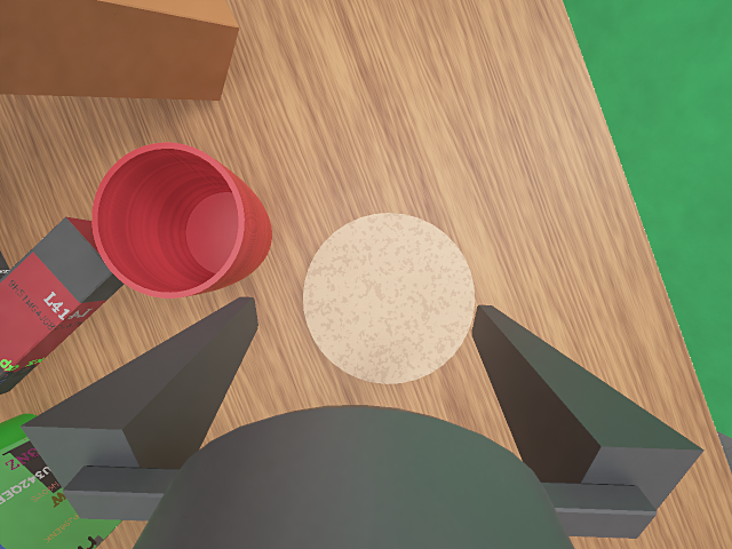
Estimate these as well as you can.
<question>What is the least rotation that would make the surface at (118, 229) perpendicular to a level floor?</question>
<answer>1 degree</answer>
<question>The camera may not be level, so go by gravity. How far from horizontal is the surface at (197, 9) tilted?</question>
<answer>42 degrees</answer>
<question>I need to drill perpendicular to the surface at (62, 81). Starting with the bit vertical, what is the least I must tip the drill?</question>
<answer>90 degrees</answer>
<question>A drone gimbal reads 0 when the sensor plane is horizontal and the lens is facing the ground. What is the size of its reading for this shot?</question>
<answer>2 degrees</answer>
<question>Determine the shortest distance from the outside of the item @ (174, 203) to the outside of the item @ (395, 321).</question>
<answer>2.5 cm</answer>
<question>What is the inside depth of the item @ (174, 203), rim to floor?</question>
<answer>5.1 cm</answer>
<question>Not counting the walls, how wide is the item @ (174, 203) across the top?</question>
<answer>6.2 cm</answer>
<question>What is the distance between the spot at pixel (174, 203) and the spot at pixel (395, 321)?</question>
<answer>14.3 cm</answer>
